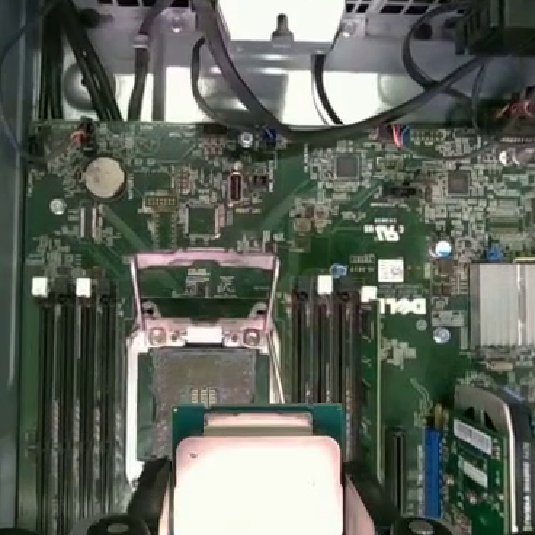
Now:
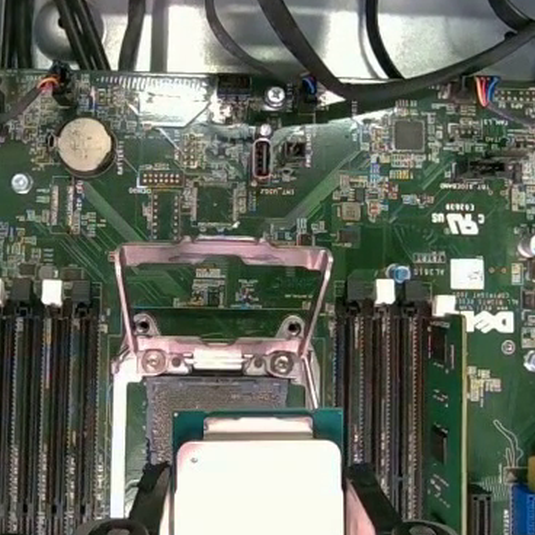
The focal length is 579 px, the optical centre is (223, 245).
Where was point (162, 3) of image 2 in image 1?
[160, 65]
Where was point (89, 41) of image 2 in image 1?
[105, 96]
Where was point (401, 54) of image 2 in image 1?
[344, 102]
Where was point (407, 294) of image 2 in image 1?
[342, 286]
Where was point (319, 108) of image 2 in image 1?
[278, 148]
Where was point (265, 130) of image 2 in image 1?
[237, 166]
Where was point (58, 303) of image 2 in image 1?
[87, 295]
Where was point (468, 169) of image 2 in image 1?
[391, 192]
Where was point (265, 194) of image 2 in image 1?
[239, 212]
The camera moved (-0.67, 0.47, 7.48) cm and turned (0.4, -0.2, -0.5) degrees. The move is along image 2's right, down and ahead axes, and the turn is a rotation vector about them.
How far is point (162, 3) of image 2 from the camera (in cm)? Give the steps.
Match in image 1: (160, 65)
Lens distortion: small
With the camera's turn undone = (160, 65) rotated by (-0.4, 0.2, 0.5) degrees = (164, 69)
Parallax in y = 69 − 3 = 66 px
Pixels from centre = 69 − 245 = -176 px
Depth = (focal length × move down − pixels from centre × move ahead) / parallax = (579 × 0.47 − (-176) × 7.48) / 66 = (272.13 − (-1316.48)) / 66 = 1588.61 / 66 = 24.1 cm
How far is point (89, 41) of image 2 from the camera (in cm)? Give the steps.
Match in image 1: (105, 96)
Lens distortion: small
With the camera's turn undone = (105, 96) rotated by (-0.4, 0.2, 0.5) degrees = (109, 99)
Parallax in y = 99 − 41 = 58 px
Pixels from centre = 99 − 245 = -146 px
Depth = (focal length × move down − pixels from centre × move ahead) / parallax = (579 × 0.47 − (-146) × 7.48) / 58 = (272.13 − (-1092.08)) / 58 = 1364.21 / 58 = 23.5 cm
